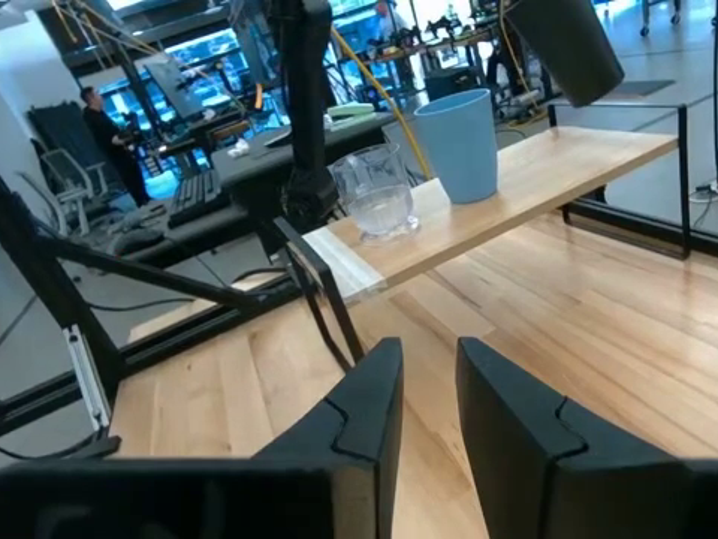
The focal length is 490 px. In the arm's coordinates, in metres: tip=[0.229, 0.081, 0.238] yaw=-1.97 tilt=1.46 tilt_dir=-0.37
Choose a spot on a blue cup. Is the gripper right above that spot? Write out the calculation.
Blue cup: at (459, 142)
Going straight down, the gripper lands: below the picture
Gap right in the picture ≈ 0.045 m
Gap up in the picture ≈ 0.403 m
Picture right, in the arm's axes = (cos(yaw), sin(yaw)) = (cos(-1.97), sin(-1.97)) = (-0.389, -0.921)
Picture up, in the arm's axes = (-sin(yaw), cos(yaw)) = (0.921, -0.389)
Move = gap right × picture right + gap up × picture up = 0.045 × (-0.389, -0.921) + 0.403 × (0.921, -0.389) = (0.354, -0.198) m
Target = tip + move = (0.229, 0.081) + (0.354, -0.198) = (0.583, -0.117) m
Distance to move = √(0.354² + (-0.198)²) = 0.406 m
Lined up (within 0.02 m)? 0.406 ≥ 0.02, so no
